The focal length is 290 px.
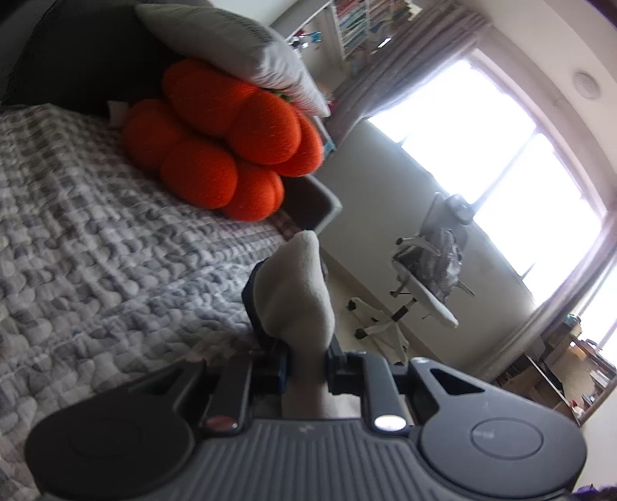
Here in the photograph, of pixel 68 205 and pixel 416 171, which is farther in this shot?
pixel 416 171

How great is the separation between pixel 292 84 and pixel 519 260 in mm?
2308

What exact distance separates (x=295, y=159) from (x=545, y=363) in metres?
2.552

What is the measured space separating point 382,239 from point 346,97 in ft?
3.520

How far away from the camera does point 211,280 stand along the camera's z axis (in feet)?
0.943

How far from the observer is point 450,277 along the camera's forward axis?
4.986 feet

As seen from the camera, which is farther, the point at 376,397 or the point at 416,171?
the point at 416,171

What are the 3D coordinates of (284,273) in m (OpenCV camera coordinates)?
(-0.008, 0.001, 0.117)

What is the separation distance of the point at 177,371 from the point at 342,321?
5.039ft

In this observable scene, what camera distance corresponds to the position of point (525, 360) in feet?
5.666

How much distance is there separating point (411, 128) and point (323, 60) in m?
0.822

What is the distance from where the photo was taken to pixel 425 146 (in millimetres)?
1900

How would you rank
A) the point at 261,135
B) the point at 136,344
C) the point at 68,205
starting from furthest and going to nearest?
the point at 261,135 → the point at 68,205 → the point at 136,344

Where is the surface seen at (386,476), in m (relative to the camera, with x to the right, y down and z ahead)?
(0.016, 0.040, 0.044)

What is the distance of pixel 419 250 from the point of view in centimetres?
158.2

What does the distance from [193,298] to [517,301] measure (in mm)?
2517

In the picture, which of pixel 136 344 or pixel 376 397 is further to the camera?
pixel 136 344

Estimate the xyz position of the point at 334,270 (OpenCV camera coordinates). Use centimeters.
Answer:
(21.5, -1.3, 213.1)

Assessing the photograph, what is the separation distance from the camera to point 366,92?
5.561 feet

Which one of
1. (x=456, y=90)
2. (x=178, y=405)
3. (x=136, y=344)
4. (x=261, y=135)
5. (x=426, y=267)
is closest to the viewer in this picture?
(x=178, y=405)

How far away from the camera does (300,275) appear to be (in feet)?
0.374

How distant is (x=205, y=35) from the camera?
317 millimetres

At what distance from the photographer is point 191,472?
0.143 feet
